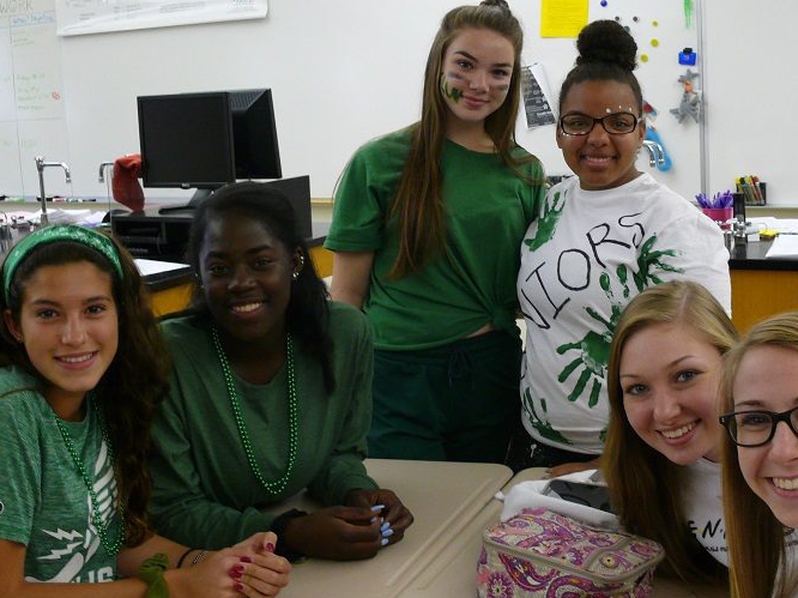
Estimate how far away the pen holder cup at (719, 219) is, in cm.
311.9
